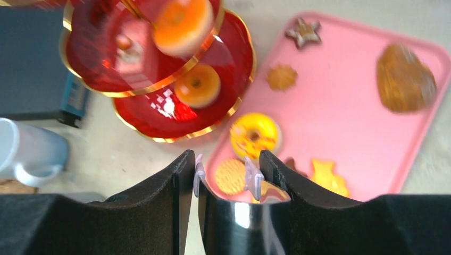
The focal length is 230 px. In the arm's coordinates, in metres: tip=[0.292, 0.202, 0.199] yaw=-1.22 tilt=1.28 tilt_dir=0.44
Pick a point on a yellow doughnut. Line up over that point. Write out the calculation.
Yellow doughnut: pixel (256, 134)
Where the gripper would land: (265, 189)
Offset right in the image ≈ -0.004 m
Offset up in the image ≈ 0.067 m
Image right, in the arm's axes = (cos(yaw), sin(yaw)) = (cos(-1.22), sin(-1.22)) = (0.344, -0.939)
Image up, in the arm's axes = (-sin(yaw), cos(yaw)) = (0.939, 0.344)
Move = offset right * image right + offset up * image up = -0.004 * (0.344, -0.939) + 0.067 * (0.939, 0.344) = (0.062, 0.027) m
Goal = tip + move = (0.292, 0.202) + (0.062, 0.027) = (0.354, 0.229) m
Length of the move = sqrt(0.062^2 + 0.027^2) = 0.068 m
Lined up to begin with (within 0.02 m)? 0.068 >= 0.02, so no
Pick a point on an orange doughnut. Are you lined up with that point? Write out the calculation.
Orange doughnut: pixel (198, 86)
Where the gripper would land: (265, 189)
Offset right in the image ≈ -0.083 m
Offset up in the image ≈ 0.143 m
Image right, in the arm's axes = (cos(yaw), sin(yaw)) = (cos(-1.22), sin(-1.22)) = (0.344, -0.939)
Image up, in the arm's axes = (-sin(yaw), cos(yaw)) = (0.939, 0.344)
Move = offset right * image right + offset up * image up = -0.083 * (0.344, -0.939) + 0.143 * (0.939, 0.344) = (0.106, 0.127) m
Goal = tip + move = (0.292, 0.202) + (0.106, 0.127) = (0.398, 0.329) m
Length of the move = sqrt(0.106^2 + 0.127^2) = 0.165 m
Lined up (within 0.02 m)? 0.165 >= 0.02, so no
